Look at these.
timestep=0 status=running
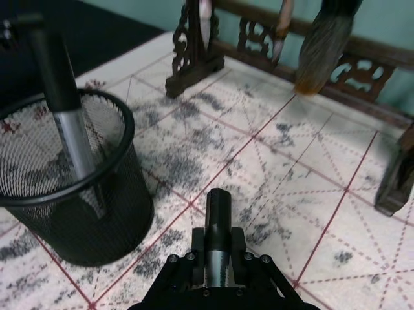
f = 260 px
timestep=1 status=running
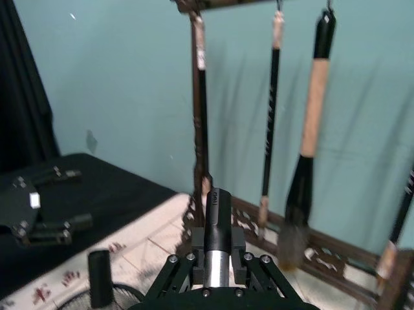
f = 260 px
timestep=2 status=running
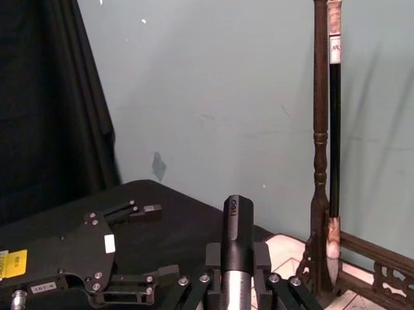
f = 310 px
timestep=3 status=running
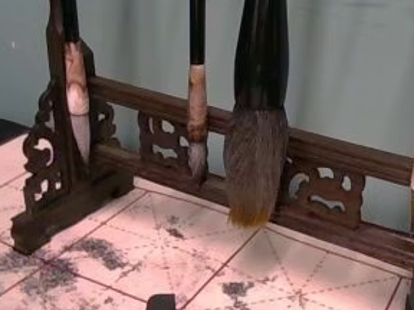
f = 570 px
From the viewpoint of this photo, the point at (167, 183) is 13.4 in away.
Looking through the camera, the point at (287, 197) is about 11.8 in away.
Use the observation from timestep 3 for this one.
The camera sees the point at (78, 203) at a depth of 15.4 in.
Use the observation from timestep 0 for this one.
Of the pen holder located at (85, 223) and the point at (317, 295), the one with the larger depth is the point at (317, 295).
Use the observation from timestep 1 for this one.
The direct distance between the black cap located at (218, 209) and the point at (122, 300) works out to 5.6 in.
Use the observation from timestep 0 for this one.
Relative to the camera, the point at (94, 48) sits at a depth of 15.7 in.
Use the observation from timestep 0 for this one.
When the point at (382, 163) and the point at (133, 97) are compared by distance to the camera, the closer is the point at (382, 163).
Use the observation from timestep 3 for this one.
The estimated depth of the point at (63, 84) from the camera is 13.9 in.
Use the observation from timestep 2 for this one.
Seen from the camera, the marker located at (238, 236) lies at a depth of 6.3 in.
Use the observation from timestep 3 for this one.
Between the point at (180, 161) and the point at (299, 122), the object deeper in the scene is the point at (299, 122).
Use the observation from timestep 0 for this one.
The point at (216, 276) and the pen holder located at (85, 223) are 3.2 in apart.
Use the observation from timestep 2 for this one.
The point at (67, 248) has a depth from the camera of 10.7 in.
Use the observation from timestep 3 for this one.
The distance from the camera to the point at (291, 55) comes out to 15.1 in.
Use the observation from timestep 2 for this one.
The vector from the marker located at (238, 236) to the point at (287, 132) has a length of 11.6 in.
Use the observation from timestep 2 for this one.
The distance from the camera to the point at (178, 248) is 19.1 in.
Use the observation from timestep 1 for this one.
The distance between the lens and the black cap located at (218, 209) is 6.6 in.
